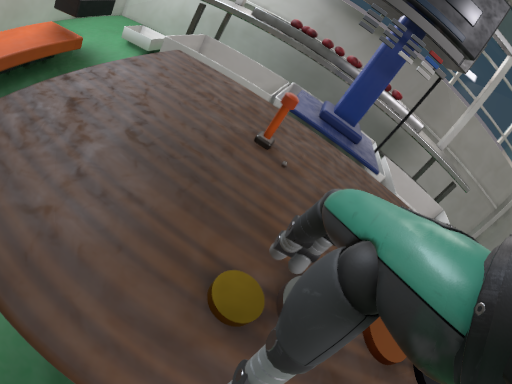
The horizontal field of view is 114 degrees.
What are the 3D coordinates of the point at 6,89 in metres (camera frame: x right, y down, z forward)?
(-1.829, -0.752, 1.129)

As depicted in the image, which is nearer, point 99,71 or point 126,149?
point 126,149

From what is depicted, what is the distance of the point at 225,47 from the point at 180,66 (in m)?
0.946

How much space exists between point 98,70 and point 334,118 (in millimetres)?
910

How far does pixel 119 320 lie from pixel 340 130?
3.502 ft

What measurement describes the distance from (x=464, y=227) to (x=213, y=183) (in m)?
4.691

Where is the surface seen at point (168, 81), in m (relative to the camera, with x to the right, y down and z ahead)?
(-0.184, -0.232, 0.483)

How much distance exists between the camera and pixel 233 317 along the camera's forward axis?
21.4cm

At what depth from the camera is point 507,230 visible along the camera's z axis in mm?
2623

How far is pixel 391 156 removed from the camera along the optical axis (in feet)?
10.532

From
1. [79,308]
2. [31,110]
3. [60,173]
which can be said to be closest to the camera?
[79,308]

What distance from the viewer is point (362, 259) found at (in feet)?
0.283

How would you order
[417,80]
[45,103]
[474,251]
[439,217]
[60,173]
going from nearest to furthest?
[474,251] < [60,173] < [45,103] < [439,217] < [417,80]

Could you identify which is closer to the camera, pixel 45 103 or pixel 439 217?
pixel 45 103

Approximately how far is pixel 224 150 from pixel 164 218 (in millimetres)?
178

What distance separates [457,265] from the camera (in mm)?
56

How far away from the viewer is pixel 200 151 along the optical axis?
0.377 m

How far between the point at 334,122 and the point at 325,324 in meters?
1.061

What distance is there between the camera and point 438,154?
1.739m

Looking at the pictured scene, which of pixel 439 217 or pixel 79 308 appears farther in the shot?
pixel 439 217

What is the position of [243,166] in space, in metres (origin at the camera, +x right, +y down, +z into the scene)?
(-0.020, -0.040, 0.404)

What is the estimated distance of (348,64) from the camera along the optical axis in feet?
5.650

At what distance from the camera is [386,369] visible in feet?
0.837
